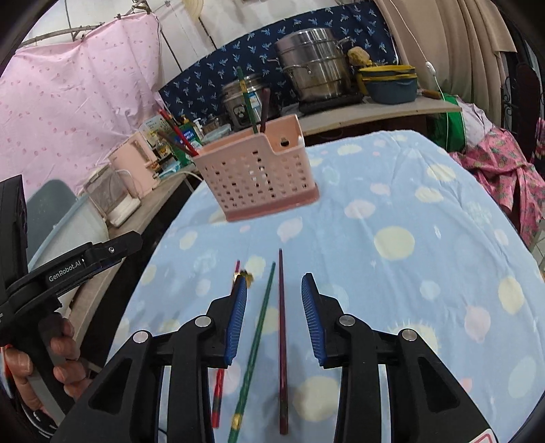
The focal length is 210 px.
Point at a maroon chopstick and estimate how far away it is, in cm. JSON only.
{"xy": [282, 341], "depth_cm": 20.3}
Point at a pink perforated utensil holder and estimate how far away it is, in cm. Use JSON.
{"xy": [259, 177], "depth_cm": 33.9}
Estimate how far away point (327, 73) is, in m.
0.644
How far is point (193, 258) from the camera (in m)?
0.364
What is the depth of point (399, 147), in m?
0.405
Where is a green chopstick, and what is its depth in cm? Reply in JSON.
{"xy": [259, 334], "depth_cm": 21.8}
